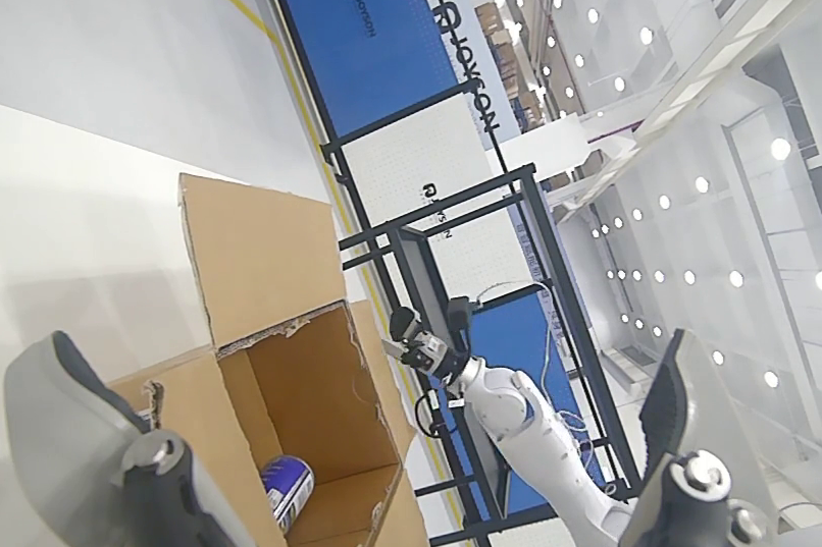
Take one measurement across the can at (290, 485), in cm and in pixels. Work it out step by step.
Real size ≈ 7.0 cm
Edge pixels: (281, 455), (299, 513)
Size in the image = √((299 - 281)² + (513 - 455)²) = 61 px
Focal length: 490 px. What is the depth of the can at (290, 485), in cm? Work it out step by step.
Depth = focal length × real size / size in the image = 490 × 7.0 / 61 = 56.2 cm
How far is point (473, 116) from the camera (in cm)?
319.0
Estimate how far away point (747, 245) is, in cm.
519.9
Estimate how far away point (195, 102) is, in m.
2.002
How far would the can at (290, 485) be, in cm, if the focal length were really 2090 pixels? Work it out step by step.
Depth = focal length × real size / size in the image = 2090 × 7.0 / 61 = 239.8 cm
